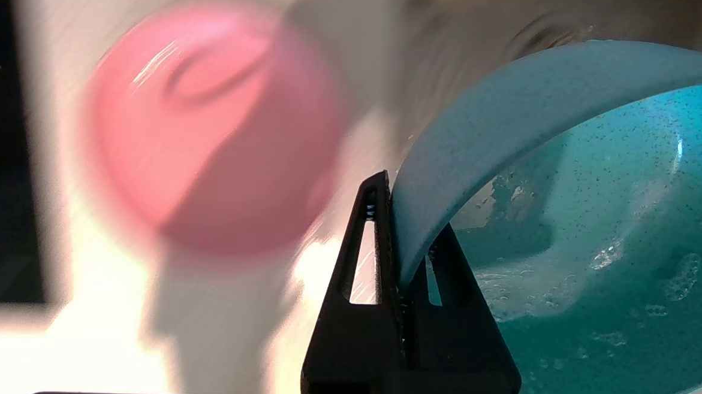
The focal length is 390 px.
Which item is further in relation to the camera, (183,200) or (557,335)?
(183,200)

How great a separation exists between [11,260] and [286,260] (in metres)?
0.228

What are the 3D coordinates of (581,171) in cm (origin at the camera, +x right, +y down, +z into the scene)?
(9.1, -1.0, 15.2)

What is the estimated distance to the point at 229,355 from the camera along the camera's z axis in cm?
35.5

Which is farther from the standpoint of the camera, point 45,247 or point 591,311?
point 45,247

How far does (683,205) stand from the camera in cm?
15.0

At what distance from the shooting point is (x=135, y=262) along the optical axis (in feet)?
1.094

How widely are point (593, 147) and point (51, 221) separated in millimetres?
385

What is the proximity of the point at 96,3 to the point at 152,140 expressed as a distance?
0.362ft

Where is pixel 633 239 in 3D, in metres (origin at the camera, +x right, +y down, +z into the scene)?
(0.119, 0.018, 0.162)

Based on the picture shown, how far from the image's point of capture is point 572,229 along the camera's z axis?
0.542ft

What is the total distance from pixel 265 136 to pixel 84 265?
191 millimetres

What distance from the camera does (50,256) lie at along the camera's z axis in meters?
0.326

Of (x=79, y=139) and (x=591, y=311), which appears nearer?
(x=591, y=311)

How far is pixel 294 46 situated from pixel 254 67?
36mm

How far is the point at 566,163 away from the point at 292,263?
24.9cm

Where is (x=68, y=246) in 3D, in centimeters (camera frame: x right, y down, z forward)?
(-23.8, 4.2, 32.6)

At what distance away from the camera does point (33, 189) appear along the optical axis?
0.316 m

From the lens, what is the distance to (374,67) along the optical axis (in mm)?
321

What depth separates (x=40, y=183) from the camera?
0.316 meters

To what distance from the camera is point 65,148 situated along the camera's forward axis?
0.314 meters
